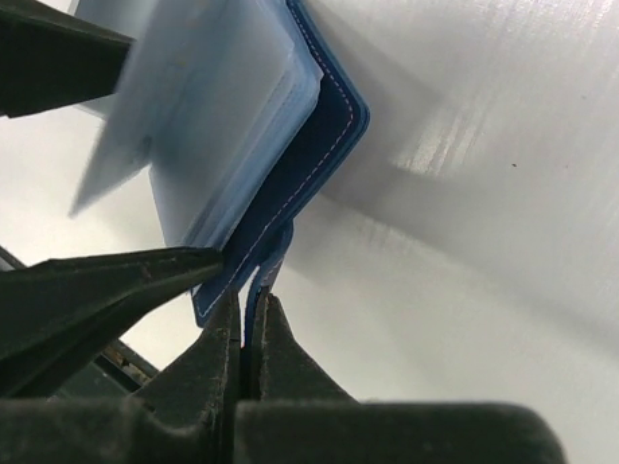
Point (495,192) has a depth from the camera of 0.169m.
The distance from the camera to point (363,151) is 0.187m.
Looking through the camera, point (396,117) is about 0.177m away.
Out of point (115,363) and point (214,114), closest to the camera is point (214,114).
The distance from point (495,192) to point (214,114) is 0.093m.
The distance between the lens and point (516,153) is 0.162m.
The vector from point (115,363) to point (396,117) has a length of 0.230m.
